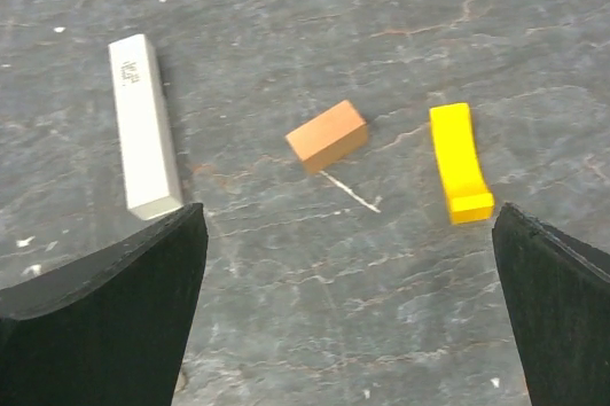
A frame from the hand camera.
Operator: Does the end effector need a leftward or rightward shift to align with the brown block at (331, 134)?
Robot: left
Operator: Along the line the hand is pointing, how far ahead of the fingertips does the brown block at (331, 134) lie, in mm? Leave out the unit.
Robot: 140
